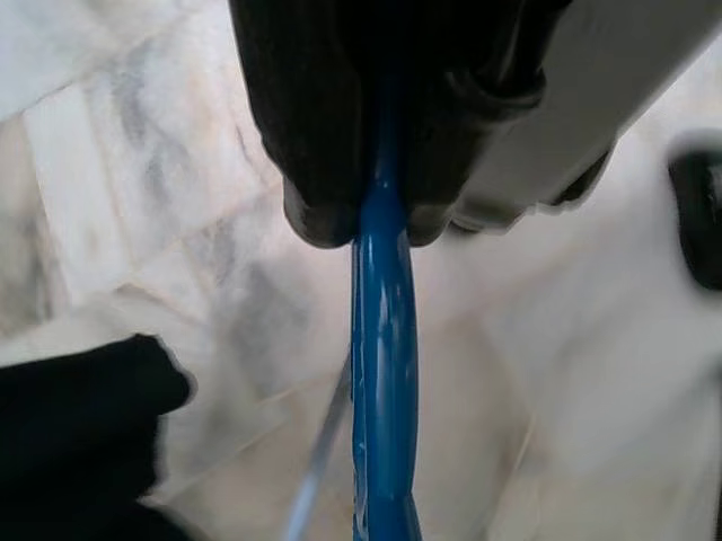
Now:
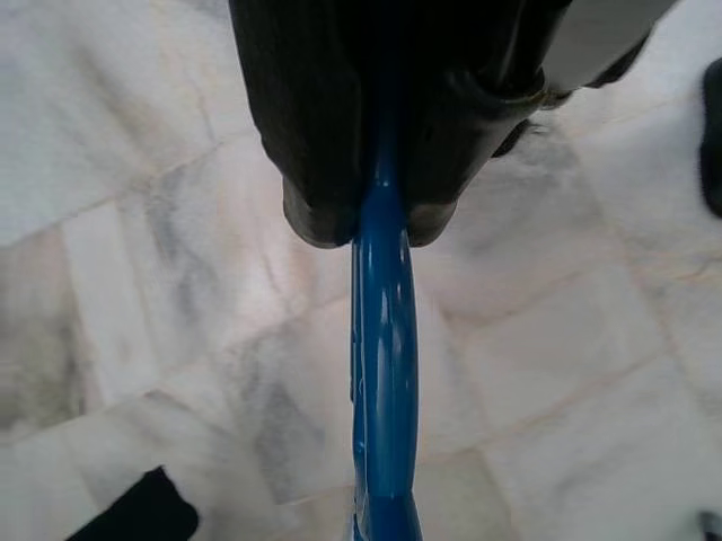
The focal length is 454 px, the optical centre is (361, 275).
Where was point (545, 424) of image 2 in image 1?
[543, 282]
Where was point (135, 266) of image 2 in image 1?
[103, 150]
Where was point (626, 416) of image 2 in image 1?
[631, 266]
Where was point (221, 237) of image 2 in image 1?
[191, 110]
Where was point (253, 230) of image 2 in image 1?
[224, 100]
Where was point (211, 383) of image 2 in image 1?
[184, 270]
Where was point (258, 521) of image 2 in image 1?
[238, 422]
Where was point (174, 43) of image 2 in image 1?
out of view
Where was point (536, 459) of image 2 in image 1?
[536, 323]
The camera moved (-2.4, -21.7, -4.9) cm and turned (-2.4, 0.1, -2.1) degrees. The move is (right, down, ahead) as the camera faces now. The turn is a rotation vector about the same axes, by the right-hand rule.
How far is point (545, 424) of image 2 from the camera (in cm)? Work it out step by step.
Same point in image 1: (543, 282)
Lens distortion: small
Corrected for the turn = (543, 282) rotated by (2.4, -0.1, 2.1) degrees = (542, 270)
Disparity in y = 270 - 424 = -154 px
Pixels from centre = 270 - 275 = -5 px
Depth = (focal length * move down - pixels from centre * move ahead) / disparity = (454 * (-21.7) - (-5) * (-4.9)) / (-154) = (-9851.8 - 24.5) / (-154) = -9876.3 / (-154) = 64.1 cm
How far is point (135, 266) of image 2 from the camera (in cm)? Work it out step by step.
Same point in image 1: (103, 150)
Lens distortion: small
Corrected for the turn = (103, 150) rotated by (2.4, -0.1, 2.1) degrees = (104, 120)
Disparity in y = 120 - 266 = -146 px
Pixels from centre = 120 - 275 = -155 px
Depth = (focal length * move down - pixels from centre * move ahead) / disparity = (454 * (-21.7) - (-155) * (-4.9)) / (-146) = (-9851.8 - 759.5) / (-146) = -10611.3 / (-146) = 72.7 cm
